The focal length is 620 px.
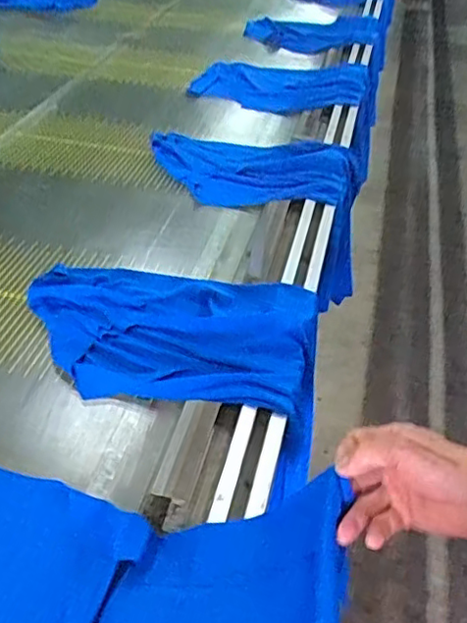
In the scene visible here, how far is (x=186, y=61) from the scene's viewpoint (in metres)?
1.722

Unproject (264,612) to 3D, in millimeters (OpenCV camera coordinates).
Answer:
(24, 231, 461)

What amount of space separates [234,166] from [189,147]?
0.100m

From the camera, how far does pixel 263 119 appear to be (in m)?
1.314

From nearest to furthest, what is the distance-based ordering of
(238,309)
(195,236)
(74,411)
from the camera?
(74,411), (238,309), (195,236)

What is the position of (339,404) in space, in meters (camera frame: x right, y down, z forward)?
(0.309, 0.271, 1.789)

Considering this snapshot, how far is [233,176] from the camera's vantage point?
1.137m

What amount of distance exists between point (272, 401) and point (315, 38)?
144.6 centimetres

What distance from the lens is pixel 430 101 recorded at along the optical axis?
218.8 centimetres

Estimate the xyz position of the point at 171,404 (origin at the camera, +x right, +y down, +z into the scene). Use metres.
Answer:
(-0.072, 0.108, 0.713)

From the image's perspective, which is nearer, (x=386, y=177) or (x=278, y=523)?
(x=278, y=523)

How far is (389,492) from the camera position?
47.6 cm

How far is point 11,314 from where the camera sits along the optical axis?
833mm

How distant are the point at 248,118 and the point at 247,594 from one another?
1073mm

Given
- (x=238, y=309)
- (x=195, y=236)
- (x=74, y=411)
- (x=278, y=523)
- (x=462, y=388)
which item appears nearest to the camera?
(x=278, y=523)

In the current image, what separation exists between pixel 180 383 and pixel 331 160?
0.581m

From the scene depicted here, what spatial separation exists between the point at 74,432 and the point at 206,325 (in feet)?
0.705

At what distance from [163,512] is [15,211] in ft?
1.924

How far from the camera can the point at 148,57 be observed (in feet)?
5.612

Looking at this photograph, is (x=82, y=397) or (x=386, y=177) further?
(x=386, y=177)

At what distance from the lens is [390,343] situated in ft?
6.214

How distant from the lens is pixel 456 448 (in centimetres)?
43.3

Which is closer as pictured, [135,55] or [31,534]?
[31,534]
